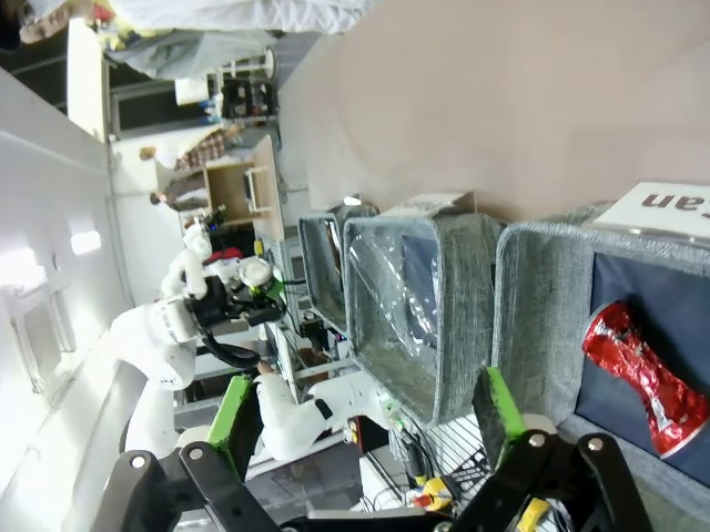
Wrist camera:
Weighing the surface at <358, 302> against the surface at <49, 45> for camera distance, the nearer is the surface at <358, 302>.
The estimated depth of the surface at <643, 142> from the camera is 23.0cm.
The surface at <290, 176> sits 226.4cm from the camera.
